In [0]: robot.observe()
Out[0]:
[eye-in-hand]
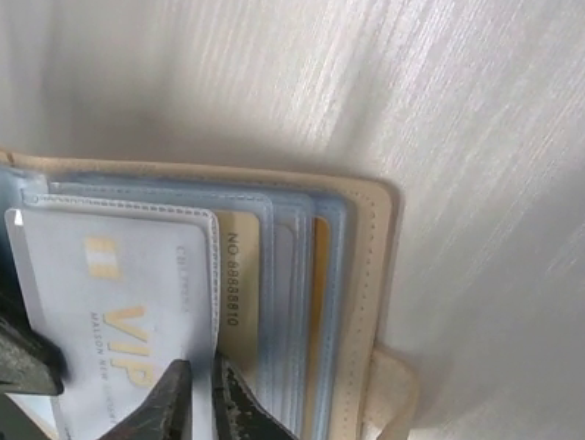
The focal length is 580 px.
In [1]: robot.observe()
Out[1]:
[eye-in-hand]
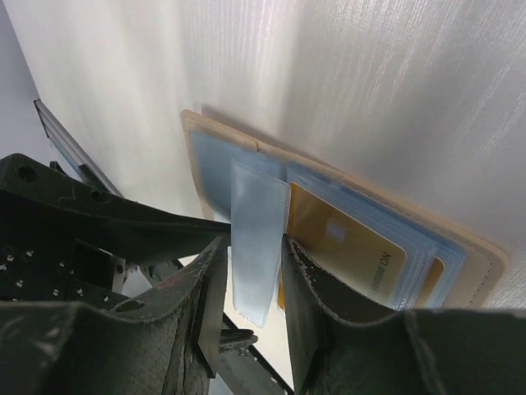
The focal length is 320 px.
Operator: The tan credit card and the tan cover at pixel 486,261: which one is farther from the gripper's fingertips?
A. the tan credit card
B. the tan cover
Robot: B. the tan cover
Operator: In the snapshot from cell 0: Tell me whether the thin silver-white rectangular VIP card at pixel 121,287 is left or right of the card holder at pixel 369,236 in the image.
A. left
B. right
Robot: A. left
